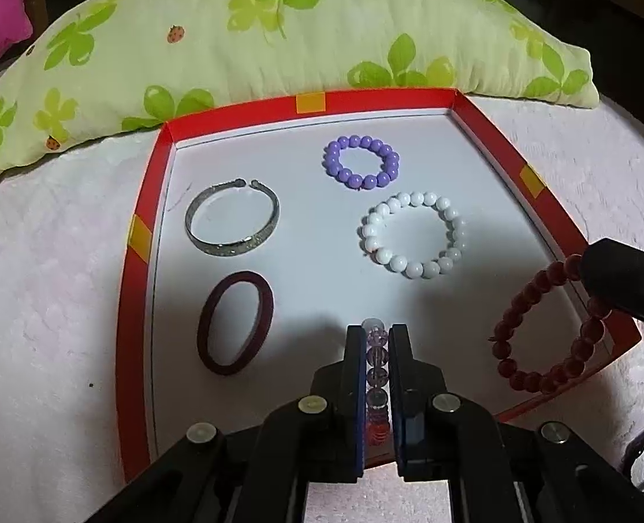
Work out how far pixel (352, 452) is from the camera's viewpoint. I need it in centimeters.
=> 7 centimetres
How far is pixel (330, 342) from pixel (352, 452)? I need it in centimeters.
=> 10 centimetres
Compute the depth of pixel (611, 161) in camera coordinates. I need it in centimeters.
=> 29 centimetres
Tell me the distance between pixel (606, 174) and pixel (414, 439). I need it in centimeters.
=> 37 centimetres
